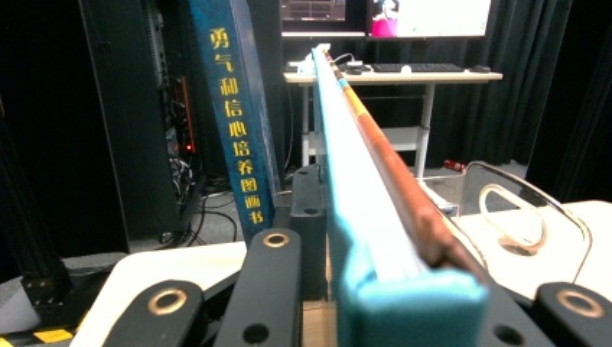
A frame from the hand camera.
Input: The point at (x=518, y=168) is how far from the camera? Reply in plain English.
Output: It's roughly 2.35m from the lens.
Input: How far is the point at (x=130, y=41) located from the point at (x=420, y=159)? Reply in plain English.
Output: They're about 1.64m apart.
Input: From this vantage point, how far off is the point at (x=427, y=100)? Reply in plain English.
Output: The depth is 1.83m.
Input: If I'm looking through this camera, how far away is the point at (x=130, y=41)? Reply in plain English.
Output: Approximately 1.13m.
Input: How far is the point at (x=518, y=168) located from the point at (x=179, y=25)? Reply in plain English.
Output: 2.48m
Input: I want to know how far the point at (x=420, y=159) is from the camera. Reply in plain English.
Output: The camera is 1.96m from the point at (x=420, y=159).
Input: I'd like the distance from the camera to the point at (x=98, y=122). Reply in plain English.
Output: Roughly 1.04m from the viewpoint.
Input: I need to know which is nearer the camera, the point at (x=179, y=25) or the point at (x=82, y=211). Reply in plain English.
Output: Looks like the point at (x=82, y=211).
